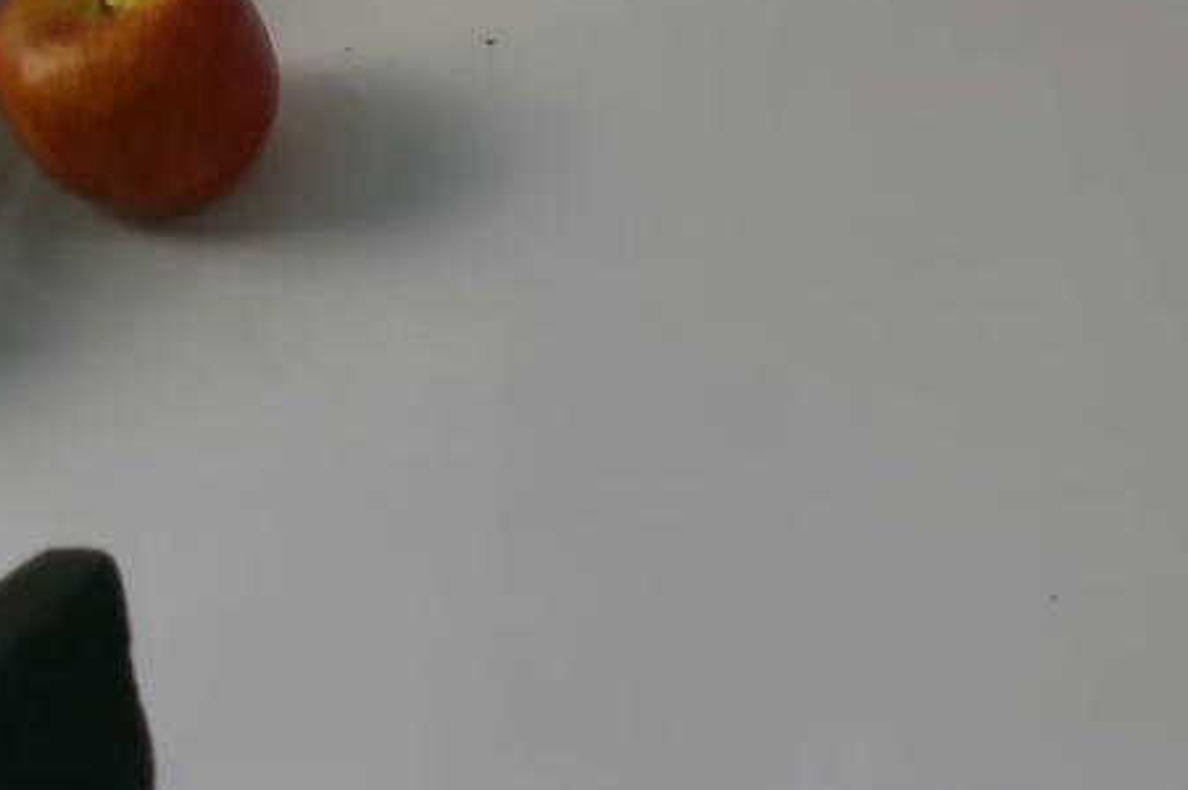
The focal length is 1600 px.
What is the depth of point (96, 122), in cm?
47.1
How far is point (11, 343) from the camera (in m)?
0.47
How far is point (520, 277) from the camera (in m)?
0.48
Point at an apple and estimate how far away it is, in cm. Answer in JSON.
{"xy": [135, 69], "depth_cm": 47.0}
